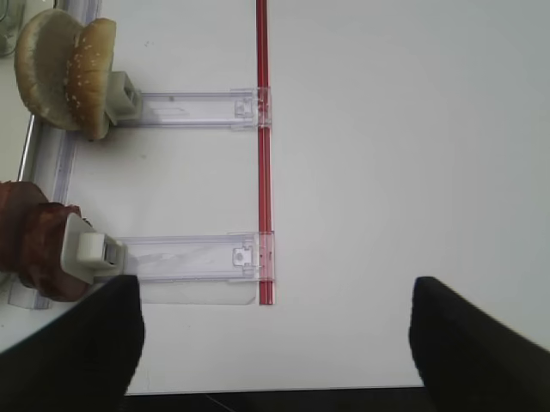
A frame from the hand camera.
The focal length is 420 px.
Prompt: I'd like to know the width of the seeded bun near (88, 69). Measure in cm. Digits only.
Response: 3.1

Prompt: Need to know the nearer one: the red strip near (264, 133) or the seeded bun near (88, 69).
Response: seeded bun

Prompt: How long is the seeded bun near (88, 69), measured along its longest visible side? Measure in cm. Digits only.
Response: 8.0

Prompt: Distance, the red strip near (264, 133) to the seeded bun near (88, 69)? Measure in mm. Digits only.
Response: 144

